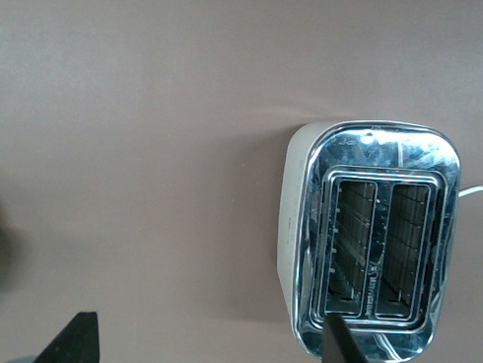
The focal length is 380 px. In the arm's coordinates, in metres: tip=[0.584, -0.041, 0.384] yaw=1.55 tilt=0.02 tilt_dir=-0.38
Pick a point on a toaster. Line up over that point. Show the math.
Toaster: at (375, 242)
Spot straight below the gripper: (230, 190)
Error right in the image ≈ 0.145 m
Error up in the image ≈ -0.028 m
Image right, in the arm's axes = (cos(yaw), sin(yaw)) = (cos(1.55), sin(1.55)) = (0.021, 1.000)
Image up, in the arm's axes = (-sin(yaw), cos(yaw)) = (-1.000, 0.021)
Move = error right × image right + error up × image up = 0.145 × (0.021, 1.000) + (-0.028) × (-1.000, 0.021) = (0.031, 0.144) m
Goal = tip + move = (0.584, -0.041) + (0.031, 0.144) = (0.615, 0.103) m
Distance to move = √(0.031² + 0.144²) = 0.147 m
Lined up before the move (within 0.02 m)? 0.147 ≥ 0.02, so no
